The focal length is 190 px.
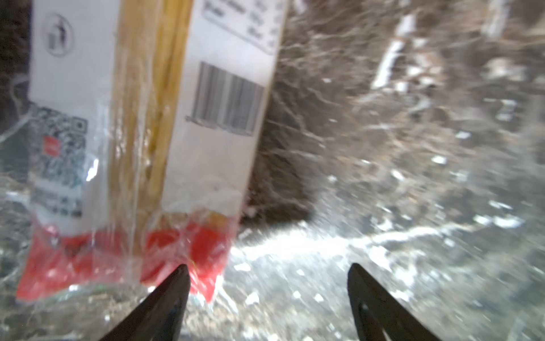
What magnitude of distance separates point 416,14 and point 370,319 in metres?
0.143

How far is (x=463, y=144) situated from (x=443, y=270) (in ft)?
0.281

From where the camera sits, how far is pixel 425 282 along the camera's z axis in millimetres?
139

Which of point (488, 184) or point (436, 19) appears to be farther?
point (488, 184)

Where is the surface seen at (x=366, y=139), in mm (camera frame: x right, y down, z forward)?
(58, -14, 113)

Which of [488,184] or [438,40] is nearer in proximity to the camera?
[438,40]

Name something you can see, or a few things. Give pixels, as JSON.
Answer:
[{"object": "red-ended packet", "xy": [141, 148]}]

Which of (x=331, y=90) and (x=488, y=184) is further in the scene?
(x=488, y=184)

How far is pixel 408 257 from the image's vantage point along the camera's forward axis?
0.435 feet

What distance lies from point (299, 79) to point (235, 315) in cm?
14.0

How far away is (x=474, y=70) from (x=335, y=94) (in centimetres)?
8.7

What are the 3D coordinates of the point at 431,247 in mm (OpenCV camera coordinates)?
(115, 54, 134)

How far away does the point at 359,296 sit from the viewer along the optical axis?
85 millimetres

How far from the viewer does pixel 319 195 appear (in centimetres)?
11.5

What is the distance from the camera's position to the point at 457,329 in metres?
0.152

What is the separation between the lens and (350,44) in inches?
3.99

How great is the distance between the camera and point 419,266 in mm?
135

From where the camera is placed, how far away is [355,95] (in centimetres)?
10.7
